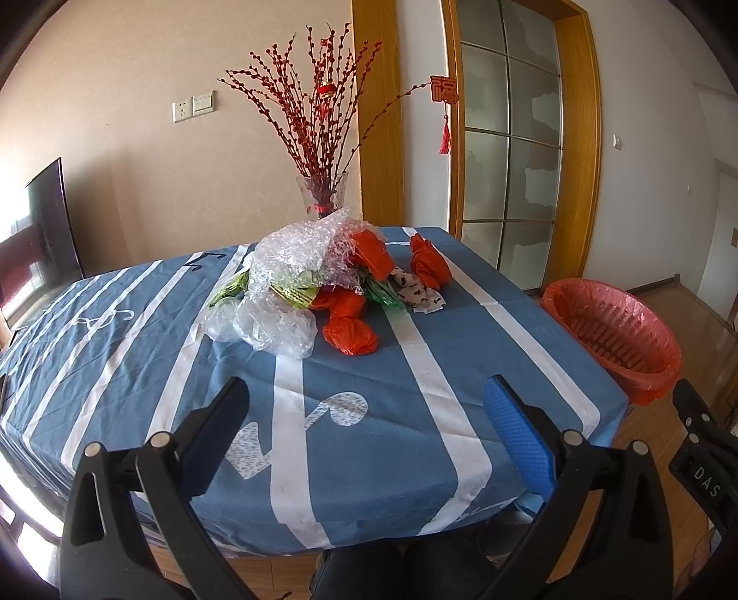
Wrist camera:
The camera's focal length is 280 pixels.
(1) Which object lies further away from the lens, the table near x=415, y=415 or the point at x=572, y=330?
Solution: The point at x=572, y=330 is further.
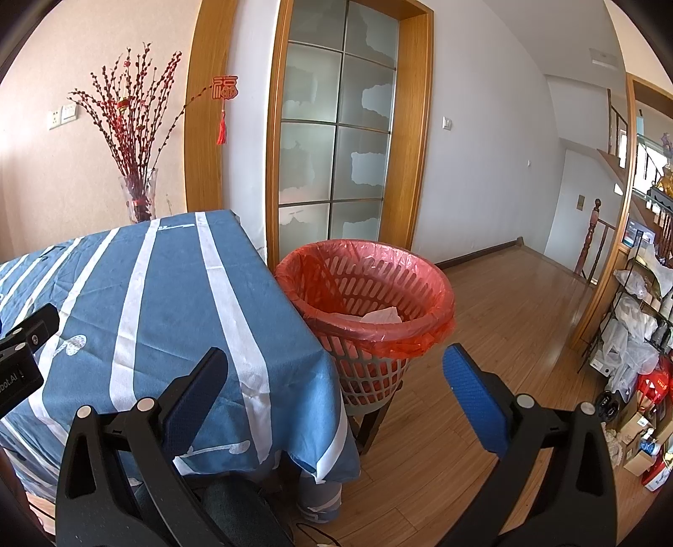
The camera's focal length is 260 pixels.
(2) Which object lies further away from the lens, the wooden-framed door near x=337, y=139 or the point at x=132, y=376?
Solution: The wooden-framed door near x=337, y=139 is further.
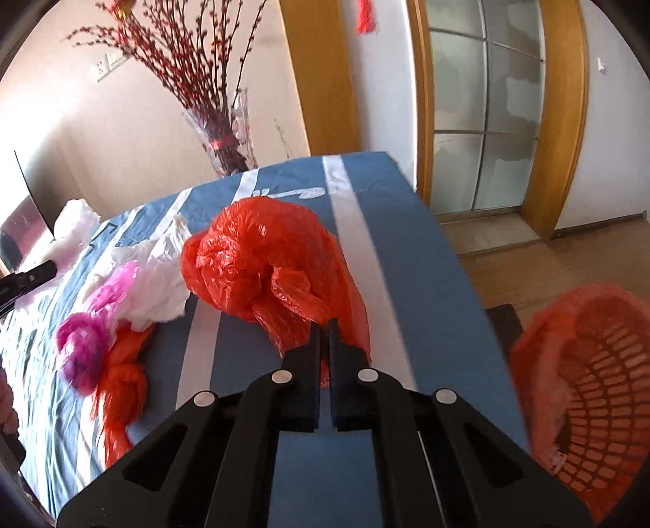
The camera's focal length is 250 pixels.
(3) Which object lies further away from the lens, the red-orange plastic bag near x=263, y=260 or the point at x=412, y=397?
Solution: The red-orange plastic bag near x=263, y=260 is further.
